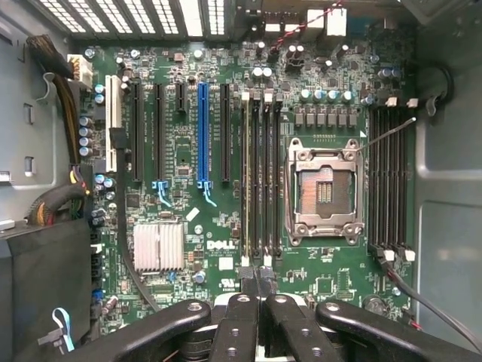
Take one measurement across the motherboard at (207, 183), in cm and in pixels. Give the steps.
True span: about 30.7 cm
Endpoints: (95, 189), (412, 173)
Span in pixels = sqrt((412 - 95)^2 + (189 - 173)^2) = 317 px
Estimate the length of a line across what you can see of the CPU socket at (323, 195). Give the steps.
True span: about 8.5 cm
Endpoints: (323, 148), (324, 236)
Span in pixels = sqrt((324 - 323)^2 + (236 - 148)^2) = 88 px
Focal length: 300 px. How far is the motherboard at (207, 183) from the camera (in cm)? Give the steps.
Distance from the camera = focal length * true span / span in pixels = 300 * 30.7 / 317 = 29.1 cm
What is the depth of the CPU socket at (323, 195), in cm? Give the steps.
Distance from the camera = focal length * true span / span in pixels = 300 * 8.5 / 88 = 29.0 cm
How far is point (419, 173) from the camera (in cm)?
29.2
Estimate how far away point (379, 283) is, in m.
0.297
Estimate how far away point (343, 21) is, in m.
0.259
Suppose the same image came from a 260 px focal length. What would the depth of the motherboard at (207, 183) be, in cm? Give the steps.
Distance from the camera = focal length * true span / span in pixels = 260 * 30.7 / 317 = 25.2 cm
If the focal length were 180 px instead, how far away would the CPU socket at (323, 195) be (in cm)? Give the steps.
Distance from the camera = focal length * true span / span in pixels = 180 * 8.5 / 88 = 17.4 cm
